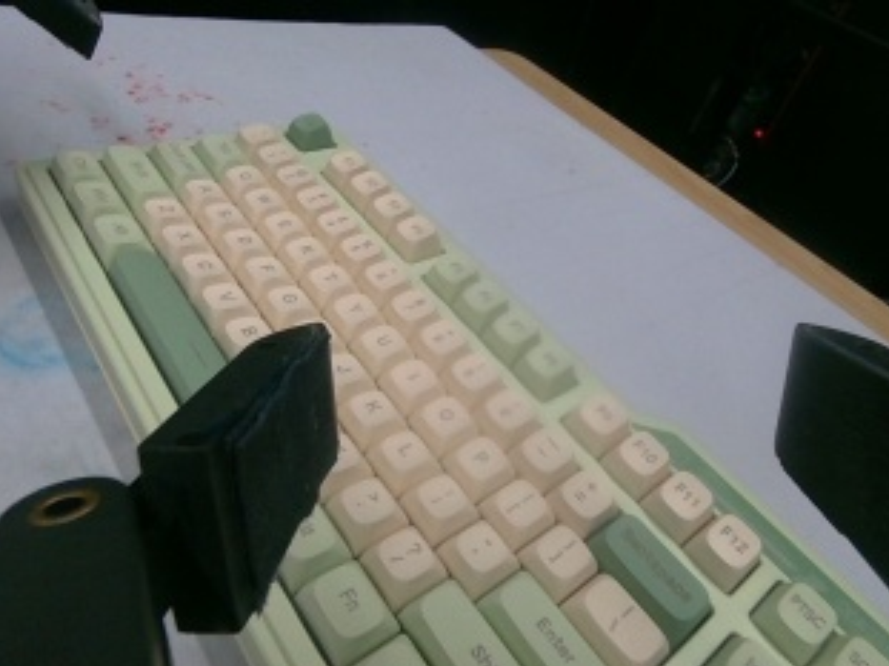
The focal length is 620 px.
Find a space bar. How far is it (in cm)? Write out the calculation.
Pixel: (181, 350)
Opposite edges: (142, 330), (186, 304)
Size in pixels = √((186 - 142)² + (330 - 304)²) = 51 px
Actual size ≈ 1.6 cm
Distance = focal length × actual size / size in pixels = 620 × 1.6 / 51 = 19.5 cm
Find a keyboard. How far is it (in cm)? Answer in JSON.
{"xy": [533, 547], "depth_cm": 17.7}
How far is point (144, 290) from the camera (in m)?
0.21
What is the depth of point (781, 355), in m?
0.34
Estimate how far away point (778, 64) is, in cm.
176.3
